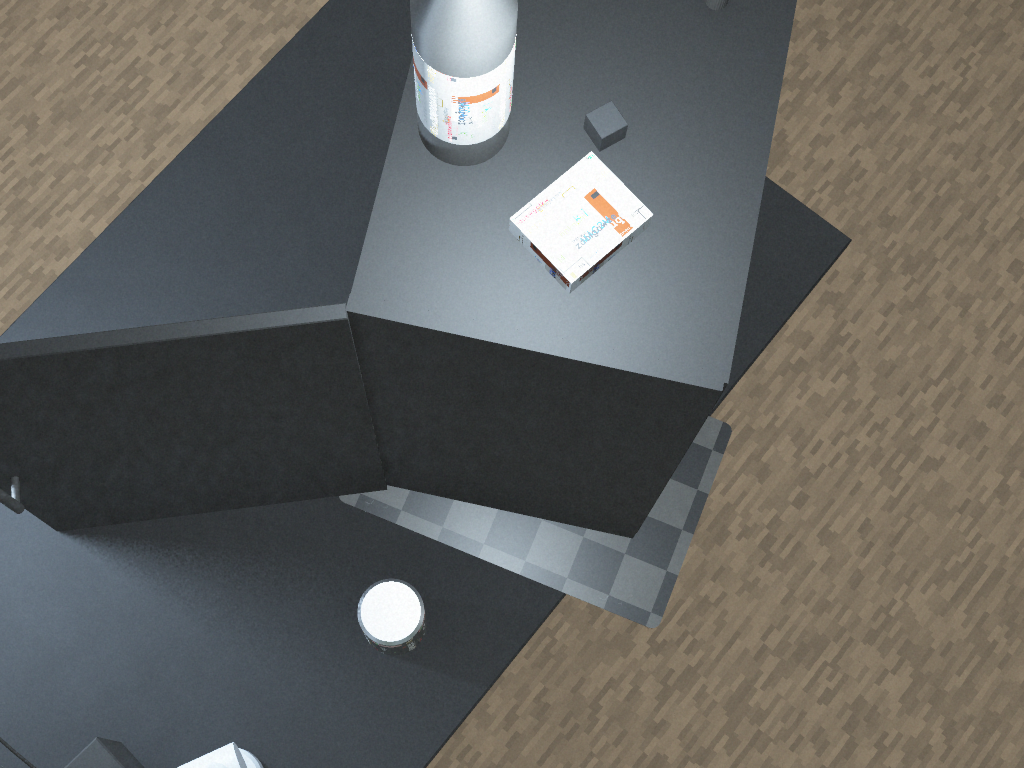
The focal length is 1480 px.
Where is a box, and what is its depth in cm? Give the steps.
Location: (580, 222)
Edges: (537, 258), (623, 185)
Span in the image = sqrt((623 - 537)^2 + (258 - 185)^2) = 113 px
Real span ≈ 9.2 cm
Depth = focal length * real span / span in the image = 1480 * 9.2 / 113 = 120.5 cm
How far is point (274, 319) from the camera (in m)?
1.164
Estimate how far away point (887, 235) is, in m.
2.890
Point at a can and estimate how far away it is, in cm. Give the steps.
Location: (392, 616)
Edges: (376, 582), (410, 650)
Span in the image = sqrt((410 - 376)^2 + (650 - 582)^2) = 76 px
Real span ≈ 8.8 cm
Depth = focal length * real span / span in the image = 1480 * 8.8 / 76 = 171.4 cm
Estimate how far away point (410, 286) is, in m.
1.175
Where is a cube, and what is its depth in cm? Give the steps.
Location: (605, 126)
Edges: (589, 136), (621, 115)
Span in the image = sqrt((621 - 589)^2 + (136 - 115)^2) = 38 px
Real span ≈ 3.1 cm
Depth = focal length * real span / span in the image = 1480 * 3.1 / 38 = 120.7 cm
